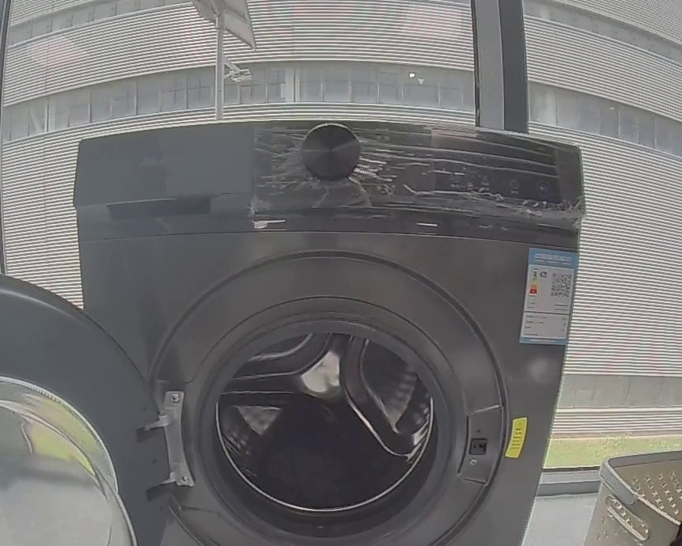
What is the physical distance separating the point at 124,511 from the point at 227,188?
1.095 feet

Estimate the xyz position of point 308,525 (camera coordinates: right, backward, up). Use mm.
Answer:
(-40, -500, -348)

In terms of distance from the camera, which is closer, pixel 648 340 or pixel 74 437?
pixel 74 437

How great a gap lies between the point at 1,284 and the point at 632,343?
149.6 centimetres

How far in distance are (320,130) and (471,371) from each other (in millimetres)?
317

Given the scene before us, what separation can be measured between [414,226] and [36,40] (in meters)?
1.35

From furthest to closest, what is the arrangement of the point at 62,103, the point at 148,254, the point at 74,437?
the point at 62,103 → the point at 148,254 → the point at 74,437

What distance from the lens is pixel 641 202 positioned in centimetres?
112.5

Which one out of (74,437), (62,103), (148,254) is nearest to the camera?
(74,437)

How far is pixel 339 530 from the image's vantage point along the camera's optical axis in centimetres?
48.9

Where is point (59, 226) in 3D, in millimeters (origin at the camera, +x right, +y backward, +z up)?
(-801, -1053, 173)

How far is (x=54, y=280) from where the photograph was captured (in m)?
1.06

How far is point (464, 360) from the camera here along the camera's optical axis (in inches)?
18.41

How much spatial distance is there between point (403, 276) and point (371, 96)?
2.602 ft

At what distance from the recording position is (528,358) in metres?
0.47

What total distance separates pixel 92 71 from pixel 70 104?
0.12 m

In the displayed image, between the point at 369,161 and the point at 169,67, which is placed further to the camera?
the point at 169,67

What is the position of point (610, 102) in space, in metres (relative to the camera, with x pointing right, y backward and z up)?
(0.776, -1.096, 0.530)

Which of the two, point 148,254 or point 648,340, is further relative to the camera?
point 648,340

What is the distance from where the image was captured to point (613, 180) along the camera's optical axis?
111.4 cm

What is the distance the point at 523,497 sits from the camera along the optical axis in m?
0.47

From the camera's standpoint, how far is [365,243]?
0.45 metres

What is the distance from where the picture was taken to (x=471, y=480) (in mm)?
475
